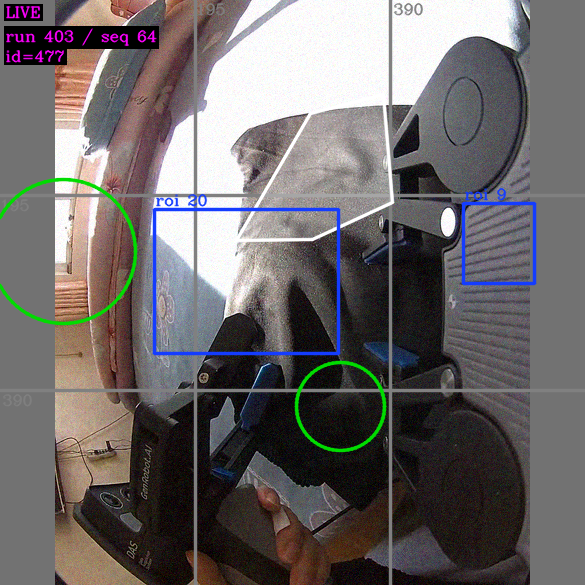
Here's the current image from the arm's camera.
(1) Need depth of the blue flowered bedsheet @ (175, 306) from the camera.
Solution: 515 mm.
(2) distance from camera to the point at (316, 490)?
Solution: 261 mm.
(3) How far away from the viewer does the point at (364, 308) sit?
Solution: 152 mm.
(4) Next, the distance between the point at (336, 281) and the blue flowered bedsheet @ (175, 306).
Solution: 453 mm.
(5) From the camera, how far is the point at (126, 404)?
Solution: 1092 mm.
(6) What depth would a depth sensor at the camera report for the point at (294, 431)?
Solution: 205 mm.
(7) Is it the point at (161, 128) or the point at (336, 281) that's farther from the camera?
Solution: The point at (161, 128).
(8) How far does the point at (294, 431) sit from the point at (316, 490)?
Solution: 128 mm.
